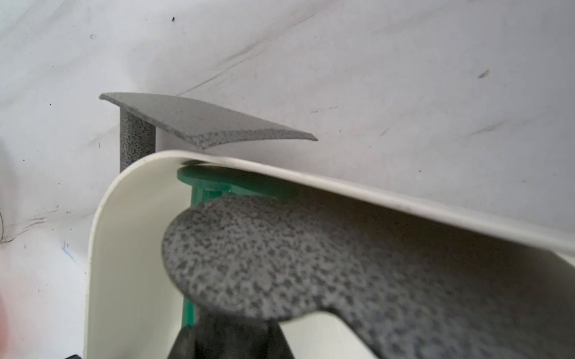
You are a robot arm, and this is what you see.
farther from camera: the spot at pixel (512, 101) or the spot at pixel (83, 210)?
The spot at pixel (83, 210)

Checking: how far is the spot at pixel (40, 354) from my camera right now in inches?
10.1 inches

Distance from camera to the spot at pixel (15, 174) minus distance to the spot at pixel (514, 194): what is it in inches?
4.0 inches

What distance separates the spot at pixel (15, 174) from the spot at pixel (81, 90) in inches?
5.2 inches

The spot at pixel (474, 113) or the spot at pixel (81, 90), farther from camera?
The spot at pixel (81, 90)

